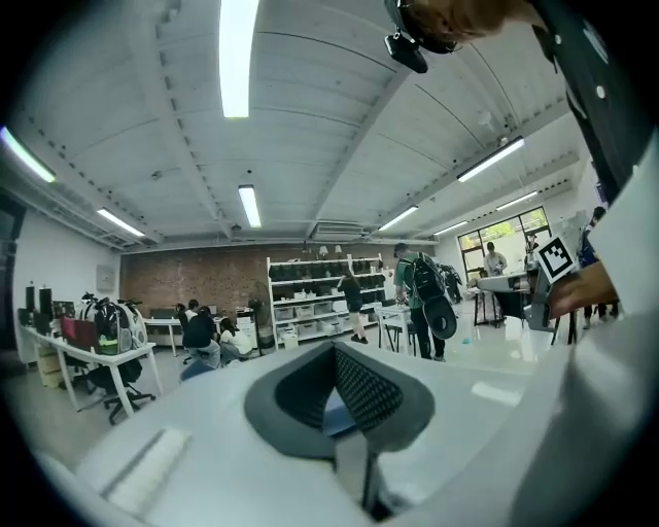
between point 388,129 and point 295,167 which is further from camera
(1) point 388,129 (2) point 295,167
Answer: (2)
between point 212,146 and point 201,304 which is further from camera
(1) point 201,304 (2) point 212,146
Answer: (1)
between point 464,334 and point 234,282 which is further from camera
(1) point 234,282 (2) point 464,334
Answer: (1)
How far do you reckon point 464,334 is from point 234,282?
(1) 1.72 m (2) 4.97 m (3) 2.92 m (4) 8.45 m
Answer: (2)
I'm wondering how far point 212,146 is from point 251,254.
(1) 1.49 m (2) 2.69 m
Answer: (2)
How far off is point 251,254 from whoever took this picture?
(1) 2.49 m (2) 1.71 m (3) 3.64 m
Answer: (3)
